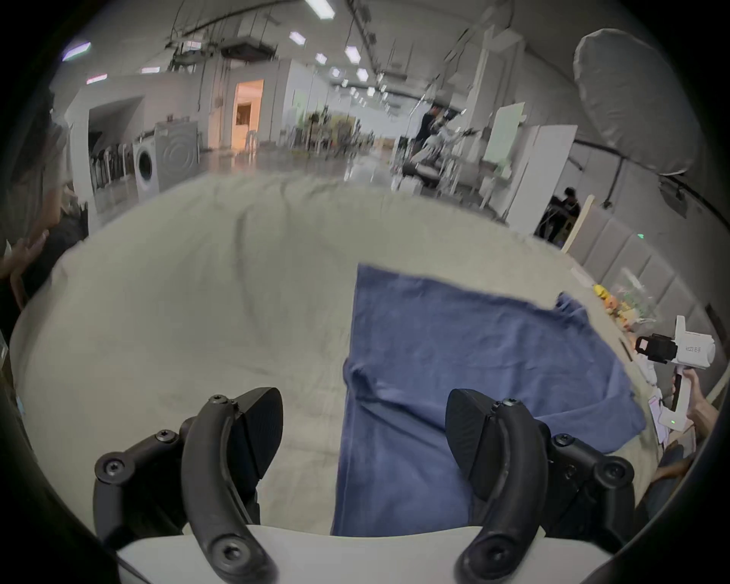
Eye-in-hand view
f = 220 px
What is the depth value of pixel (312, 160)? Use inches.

Pixel (312, 160) sits about 154.7 in away.

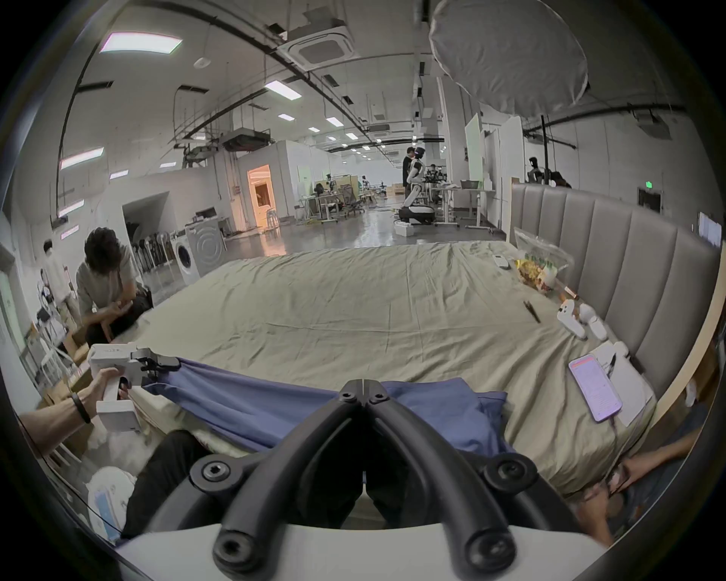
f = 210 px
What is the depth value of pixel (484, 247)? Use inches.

Pixel (484, 247) sits about 38.9 in away.

